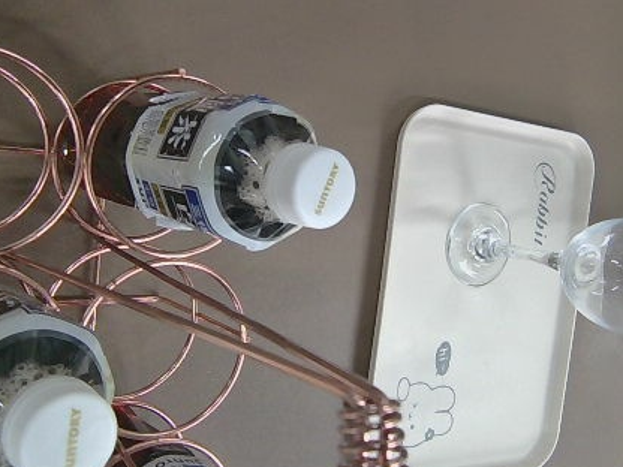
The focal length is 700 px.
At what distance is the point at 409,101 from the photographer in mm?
529

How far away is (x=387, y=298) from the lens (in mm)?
534

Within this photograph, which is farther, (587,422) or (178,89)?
(587,422)

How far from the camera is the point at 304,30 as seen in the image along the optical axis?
477 mm

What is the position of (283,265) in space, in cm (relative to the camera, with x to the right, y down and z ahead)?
(-1.9, 2.2, 49.3)

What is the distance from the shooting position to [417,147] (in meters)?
0.54

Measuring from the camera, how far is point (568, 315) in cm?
64.9

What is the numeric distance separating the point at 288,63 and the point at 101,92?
0.450 feet

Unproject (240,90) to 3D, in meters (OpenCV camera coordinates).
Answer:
(-0.047, -0.095, 0.460)

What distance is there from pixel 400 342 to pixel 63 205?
291 millimetres

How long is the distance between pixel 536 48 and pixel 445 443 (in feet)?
1.13

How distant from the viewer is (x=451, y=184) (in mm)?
559

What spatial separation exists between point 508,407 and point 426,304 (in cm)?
14.3

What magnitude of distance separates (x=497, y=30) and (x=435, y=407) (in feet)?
1.04

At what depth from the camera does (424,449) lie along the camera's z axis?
1.903 feet

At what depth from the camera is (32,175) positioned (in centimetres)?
40.4

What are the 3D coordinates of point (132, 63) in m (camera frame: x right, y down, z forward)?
(-0.109, -0.104, 0.423)

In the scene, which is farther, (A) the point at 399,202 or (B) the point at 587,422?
(B) the point at 587,422

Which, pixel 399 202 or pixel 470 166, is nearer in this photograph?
pixel 399 202

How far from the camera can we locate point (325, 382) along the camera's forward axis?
0.792ft

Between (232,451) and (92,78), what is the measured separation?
0.874 feet

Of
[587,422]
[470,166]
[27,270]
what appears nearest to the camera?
[27,270]

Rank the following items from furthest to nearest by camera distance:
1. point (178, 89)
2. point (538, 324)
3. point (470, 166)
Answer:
point (538, 324) > point (470, 166) > point (178, 89)
